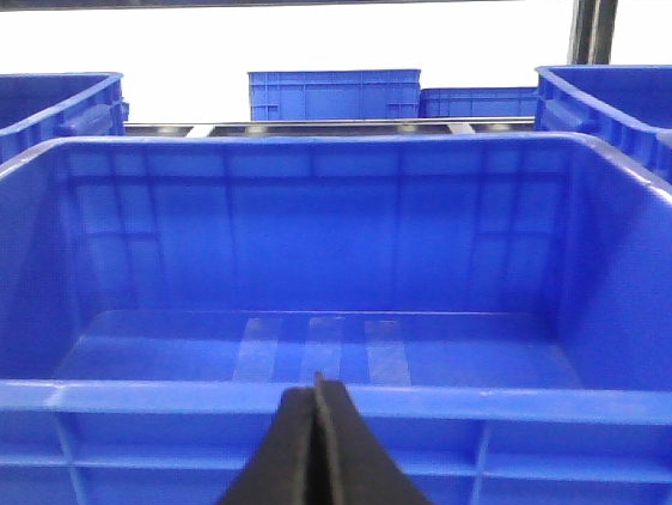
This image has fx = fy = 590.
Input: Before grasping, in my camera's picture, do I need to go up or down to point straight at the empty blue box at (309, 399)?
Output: Up
